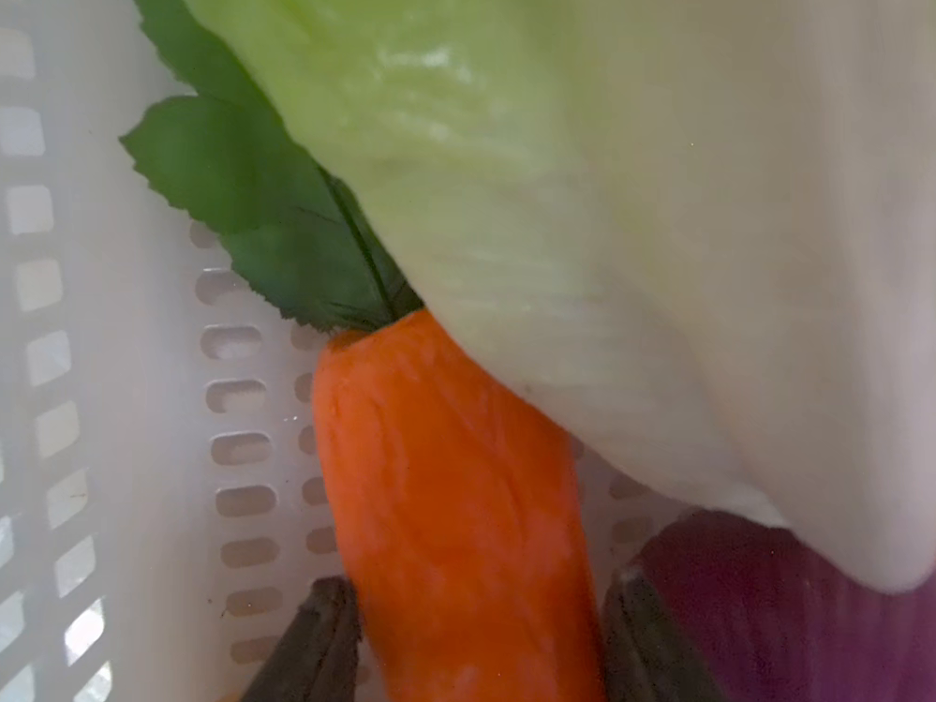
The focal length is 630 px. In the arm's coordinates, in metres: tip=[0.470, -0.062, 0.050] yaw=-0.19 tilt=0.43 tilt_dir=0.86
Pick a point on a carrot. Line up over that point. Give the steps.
Carrot: at (458, 550)
Spot straight below the gripper: (467, 620)
Offset right in the image ≈ -0.003 m
Offset up in the image ≈ 0.017 m
Image right, in the arm's axes = (cos(yaw), sin(yaw)) = (cos(-0.19), sin(-0.19)) = (0.982, -0.189)
Image up, in the arm's axes = (-sin(yaw), cos(yaw)) = (0.189, 0.982)
Move = offset right × image right + offset up × image up = -0.003 × (0.982, -0.189) + 0.017 × (0.189, 0.982) = (0.000, 0.017) m
Target = tip + move = (0.470, -0.062) + (0.000, 0.017) = (0.470, -0.045) m
Length of the move = √(0.000² + 0.017²) = 0.017 m
Lined up already (within 0.02 m)? 0.017 < 0.02, so yes
